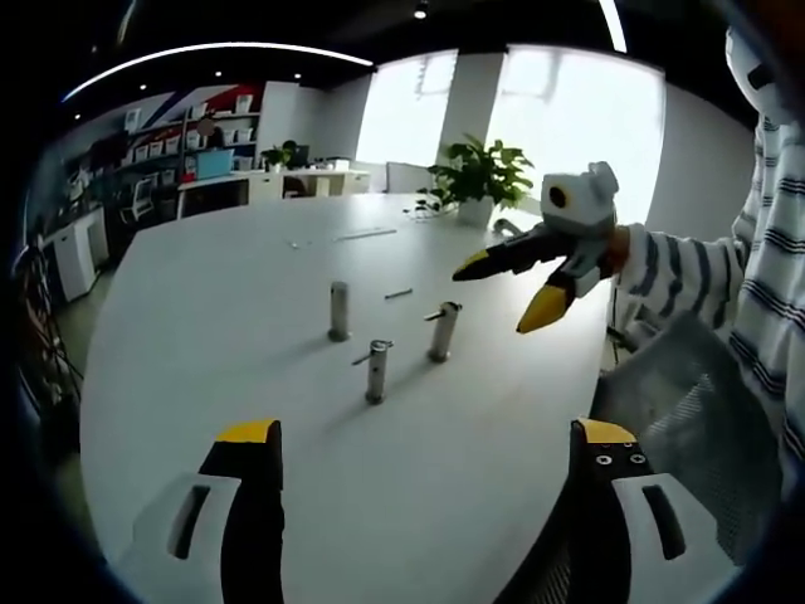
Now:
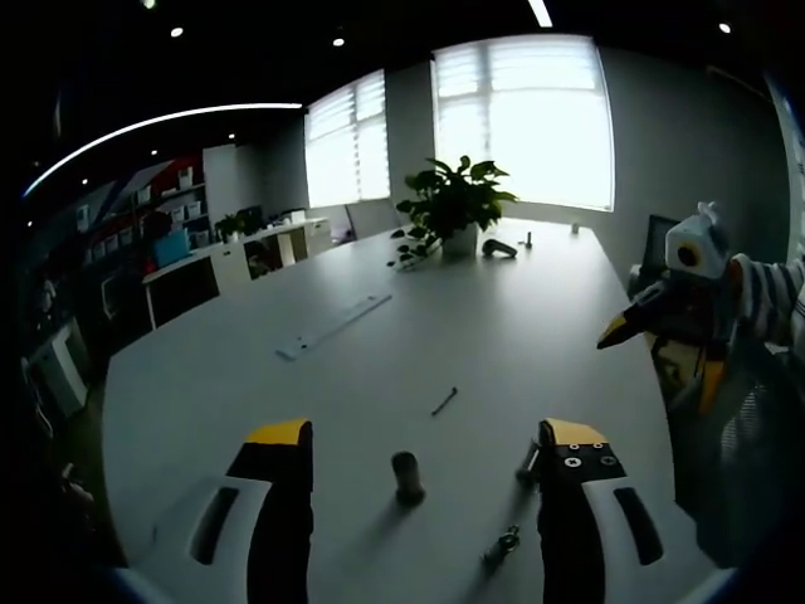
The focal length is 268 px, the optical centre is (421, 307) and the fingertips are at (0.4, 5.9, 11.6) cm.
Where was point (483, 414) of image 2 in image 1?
[425, 310]
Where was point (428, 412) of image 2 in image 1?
[383, 295]
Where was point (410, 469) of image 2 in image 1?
[343, 301]
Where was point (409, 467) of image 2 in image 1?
[343, 299]
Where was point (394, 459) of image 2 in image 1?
[332, 288]
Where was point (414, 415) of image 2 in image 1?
[372, 296]
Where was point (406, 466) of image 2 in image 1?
[341, 297]
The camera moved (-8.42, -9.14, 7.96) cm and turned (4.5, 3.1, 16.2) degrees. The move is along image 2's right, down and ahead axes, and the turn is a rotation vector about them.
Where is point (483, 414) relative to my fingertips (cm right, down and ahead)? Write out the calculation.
Match in image 1: (425, 310)
Lens distortion: too large to triangulate
Depth by eye ~ 29.3 cm
Right of the camera ~ 7.4 cm
Down from the camera ~ 12.7 cm
Offset = (right, down, depth) - fingertips = (7.4, 12.7, 29.3) - (0.4, 5.9, 11.6) = (7.0, 6.8, 17.7) cm
Between the fingers? no
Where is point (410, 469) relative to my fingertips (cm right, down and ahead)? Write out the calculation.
Match in image 1: (343, 301)
Lens distortion: too large to triangulate
Depth by eye ~ 17.2 cm
Right of the camera ~ -0.8 cm
Down from the camera ~ 12.0 cm
Offset = (right, down, depth) - fingertips = (-0.8, 12.0, 17.2) - (0.4, 5.9, 11.6) = (-1.2, 6.1, 5.6) cm
Between the fingers? no
